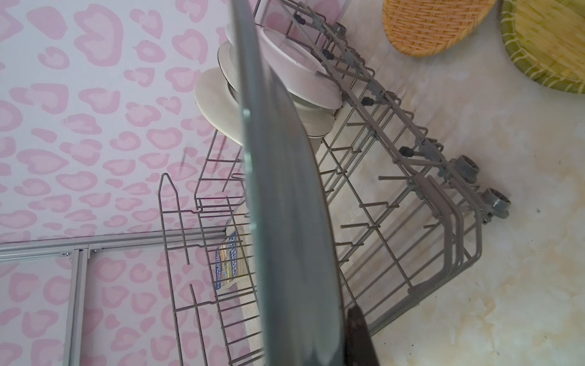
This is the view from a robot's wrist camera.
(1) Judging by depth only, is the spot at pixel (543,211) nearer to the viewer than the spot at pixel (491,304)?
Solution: yes
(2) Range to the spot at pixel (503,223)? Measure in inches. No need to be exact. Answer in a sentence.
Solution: In this image, the depth of the spot at pixel (503,223) is roughly 11in.
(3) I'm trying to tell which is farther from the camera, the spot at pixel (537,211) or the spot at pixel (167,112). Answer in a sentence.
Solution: Depth comparison of the spot at pixel (537,211) and the spot at pixel (167,112): the farther is the spot at pixel (167,112).
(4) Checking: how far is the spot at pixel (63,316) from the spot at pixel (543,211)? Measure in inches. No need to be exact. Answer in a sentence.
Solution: Going straight from the spot at pixel (63,316) to the spot at pixel (543,211) covers 39in.
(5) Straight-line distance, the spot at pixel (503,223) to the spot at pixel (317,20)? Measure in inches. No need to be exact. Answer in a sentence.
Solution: The straight-line distance between the spot at pixel (503,223) and the spot at pixel (317,20) is 15in.
